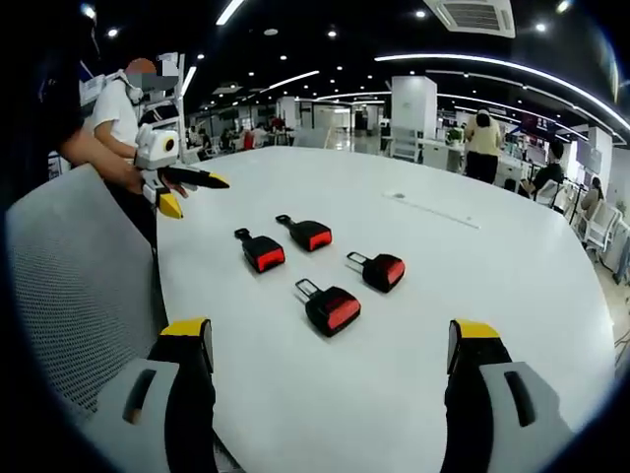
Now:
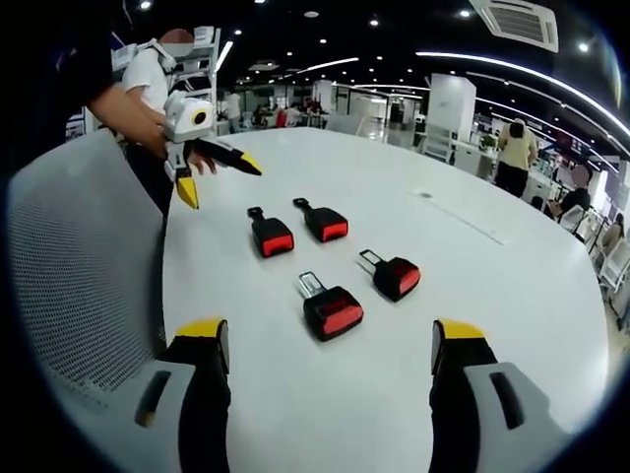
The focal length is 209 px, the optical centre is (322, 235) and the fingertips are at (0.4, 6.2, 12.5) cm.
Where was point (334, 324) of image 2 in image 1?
[337, 319]
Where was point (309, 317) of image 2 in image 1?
[312, 317]
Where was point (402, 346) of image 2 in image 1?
[400, 330]
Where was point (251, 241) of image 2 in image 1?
[244, 260]
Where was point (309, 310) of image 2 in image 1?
[312, 311]
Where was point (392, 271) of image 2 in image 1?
[378, 267]
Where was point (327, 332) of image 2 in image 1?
[331, 327]
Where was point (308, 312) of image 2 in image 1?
[311, 313]
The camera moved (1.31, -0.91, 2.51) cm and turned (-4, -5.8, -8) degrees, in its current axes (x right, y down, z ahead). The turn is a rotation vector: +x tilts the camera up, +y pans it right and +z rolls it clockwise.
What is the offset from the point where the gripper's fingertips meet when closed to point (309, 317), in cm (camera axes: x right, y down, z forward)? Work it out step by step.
Same point in image 1: (312, 317)
Lens distortion: small
Corrected for the turn = (312, 317) rotated by (4, 5.8, 8) degrees = (323, 300)
Shift in y = 300 - 317 = -17 px
Pixels from centre = 300 - 235 = 65 px
Depth = (focal length * move down - pixels from centre * move ahead) / shift = (209 * (-0.91) - 65 * 2.51) / (-17) = (-190.19 - 163.15) / (-17) = -353.34 / (-17) = 20.8 cm
Right of the camera ≈ -1.4 cm
Down from the camera ≈ 8.7 cm
From the fingertips = (right, down, depth) - fingertips = (-1.4, 8.7, 20.8) - (0.4, 6.2, 12.5) = (-1.8, 2.5, 8.3) cm
Between the fingers? no
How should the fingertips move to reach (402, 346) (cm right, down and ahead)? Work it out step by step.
Same point in image 1: (400, 330)
Lens distortion: too large to triangulate
Depth ≈ 19.2 cm
Right of the camera ≈ 8.6 cm
Down from the camera ≈ 12.1 cm
From the fingertips = (right, down, depth) - fingertips = (8.6, 12.1, 19.2) - (0.4, 6.2, 12.5) = (8.2, 5.9, 6.7) cm
Between the fingers? no
